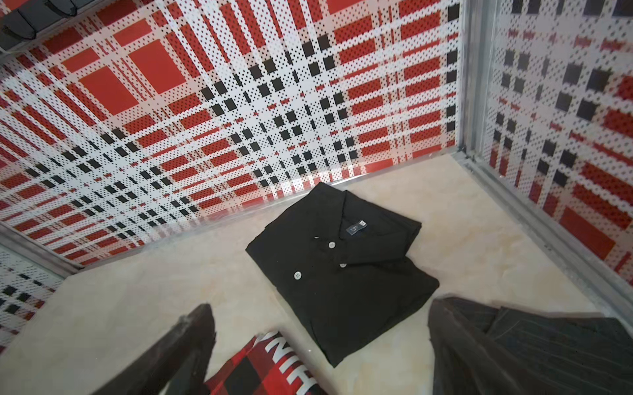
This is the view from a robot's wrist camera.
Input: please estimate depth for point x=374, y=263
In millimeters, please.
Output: It's 354 mm away.
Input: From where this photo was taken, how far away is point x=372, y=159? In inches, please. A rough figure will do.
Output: Approximately 21 in.
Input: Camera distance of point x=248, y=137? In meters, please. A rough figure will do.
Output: The depth is 0.51 m.
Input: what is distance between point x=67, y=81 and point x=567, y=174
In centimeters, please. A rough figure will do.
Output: It comes to 84 cm.
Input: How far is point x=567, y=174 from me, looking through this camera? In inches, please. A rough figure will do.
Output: Somewhere near 12 in.
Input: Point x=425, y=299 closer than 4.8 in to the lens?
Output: nope
